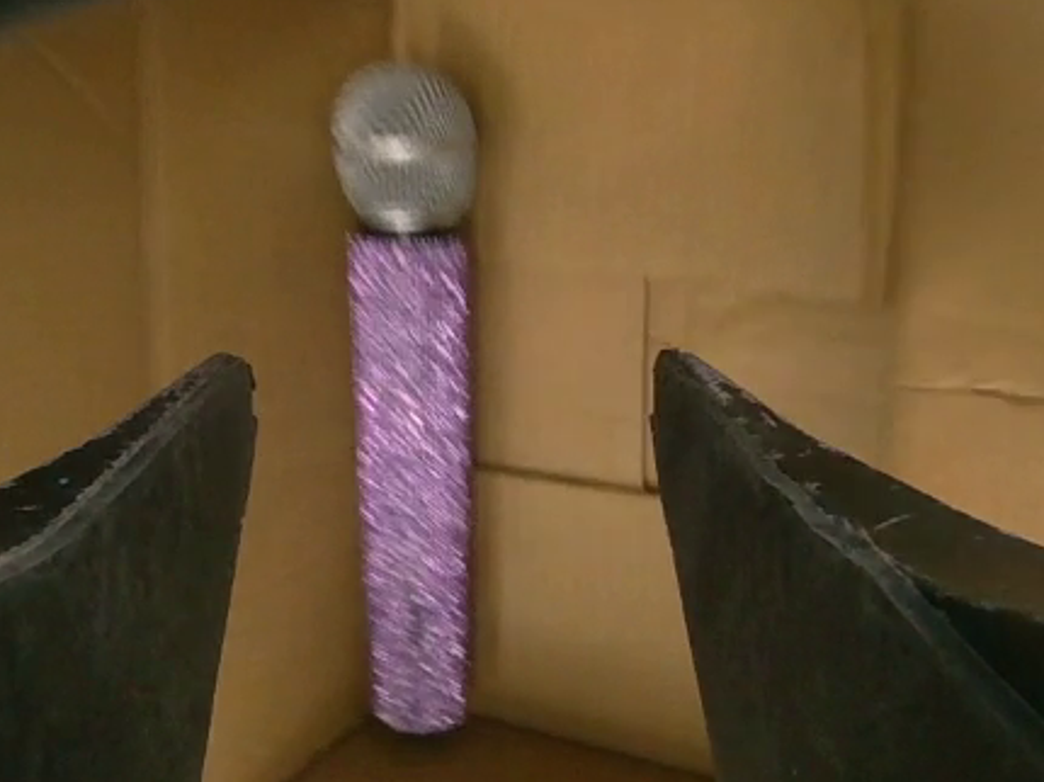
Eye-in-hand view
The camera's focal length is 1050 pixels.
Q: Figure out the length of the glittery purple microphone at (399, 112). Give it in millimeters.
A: Approx. 245 millimeters
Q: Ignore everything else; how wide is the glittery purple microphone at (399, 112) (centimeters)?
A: Approx. 4.1 centimeters
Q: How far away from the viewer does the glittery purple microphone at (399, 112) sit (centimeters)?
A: Approx. 36.2 centimeters
